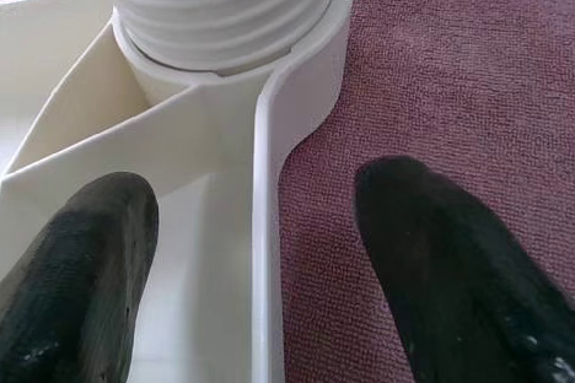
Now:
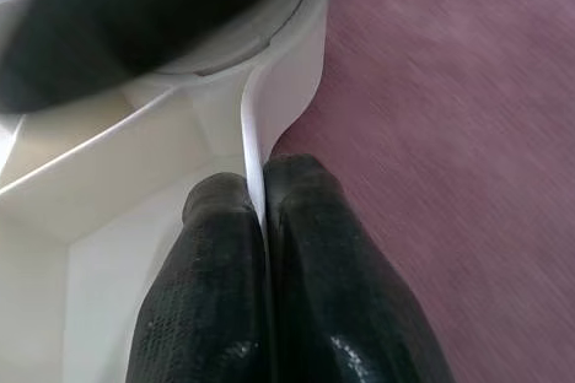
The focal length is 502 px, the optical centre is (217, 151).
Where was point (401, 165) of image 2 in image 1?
hidden
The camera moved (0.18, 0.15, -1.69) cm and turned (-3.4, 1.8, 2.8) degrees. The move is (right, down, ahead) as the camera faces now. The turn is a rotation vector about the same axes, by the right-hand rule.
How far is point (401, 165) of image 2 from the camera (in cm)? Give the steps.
In image 1: hidden, so can't triangulate
Estimated depth ≈ 13.7 cm
